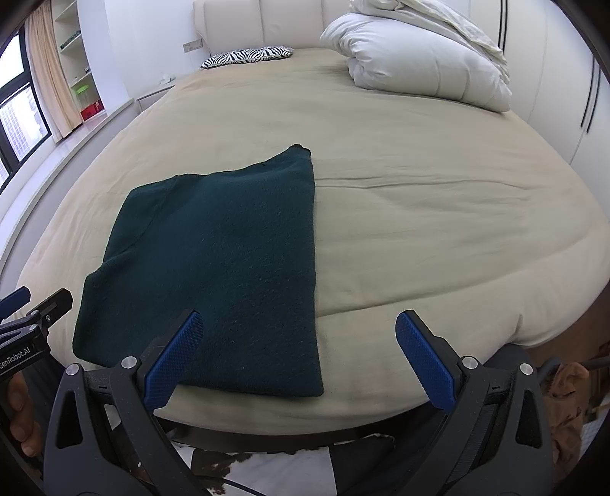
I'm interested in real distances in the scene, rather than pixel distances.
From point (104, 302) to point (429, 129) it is 65.6 cm.
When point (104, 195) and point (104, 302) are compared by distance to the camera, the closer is point (104, 302).
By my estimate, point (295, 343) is 16.7 cm from the camera.
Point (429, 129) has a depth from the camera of 43.4 cm.
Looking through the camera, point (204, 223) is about 23.7 cm away.
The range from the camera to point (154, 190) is 27.8 cm.
